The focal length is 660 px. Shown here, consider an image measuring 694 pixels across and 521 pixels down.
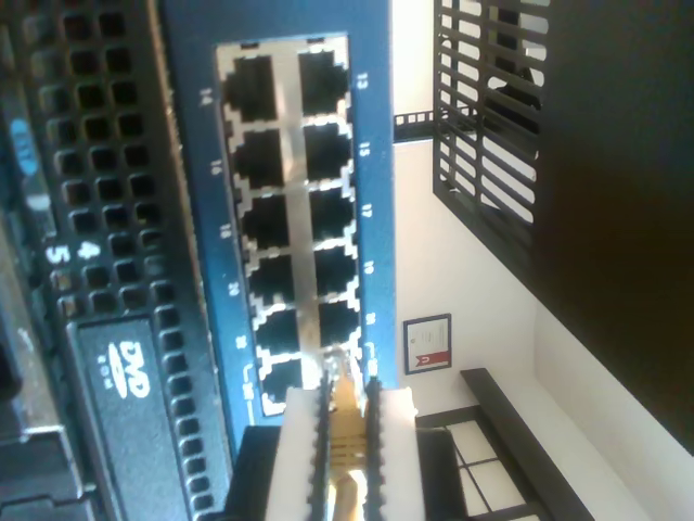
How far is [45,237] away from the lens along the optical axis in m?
0.122

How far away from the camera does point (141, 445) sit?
0.480 ft

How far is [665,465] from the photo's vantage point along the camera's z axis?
301.5cm

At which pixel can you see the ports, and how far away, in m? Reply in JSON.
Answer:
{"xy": [287, 224], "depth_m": 0.145}

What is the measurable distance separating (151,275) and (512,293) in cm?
410.3

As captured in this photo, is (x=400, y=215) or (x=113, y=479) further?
(x=400, y=215)

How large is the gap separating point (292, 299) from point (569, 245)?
0.267 metres

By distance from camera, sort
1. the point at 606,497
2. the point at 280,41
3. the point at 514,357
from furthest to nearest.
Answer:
the point at 514,357
the point at 606,497
the point at 280,41

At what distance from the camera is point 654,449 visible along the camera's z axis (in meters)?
3.085

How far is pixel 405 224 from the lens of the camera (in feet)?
11.772

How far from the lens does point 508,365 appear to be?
4.365 m

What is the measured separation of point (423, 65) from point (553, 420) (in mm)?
2305

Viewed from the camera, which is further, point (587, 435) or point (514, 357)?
point (514, 357)

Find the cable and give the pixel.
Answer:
(344,417)

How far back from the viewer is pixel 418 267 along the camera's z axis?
3.769 m

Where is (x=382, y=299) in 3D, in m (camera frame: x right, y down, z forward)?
(0.007, 0.010, 0.159)

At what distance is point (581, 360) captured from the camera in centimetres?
367.6

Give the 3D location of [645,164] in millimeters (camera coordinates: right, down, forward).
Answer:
(132, -43, 303)
